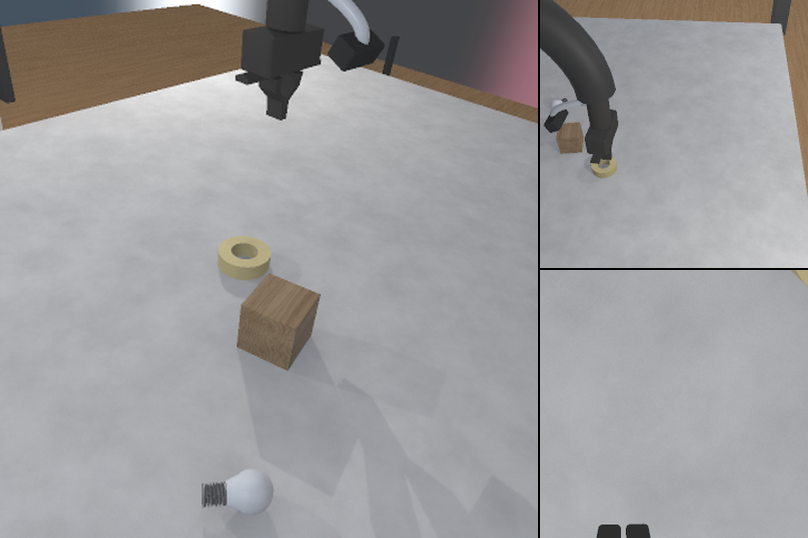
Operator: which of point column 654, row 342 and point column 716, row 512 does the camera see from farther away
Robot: Point column 716, row 512
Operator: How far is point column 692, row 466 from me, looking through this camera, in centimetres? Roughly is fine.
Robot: ~28 cm
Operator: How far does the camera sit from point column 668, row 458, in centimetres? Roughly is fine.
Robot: ~28 cm
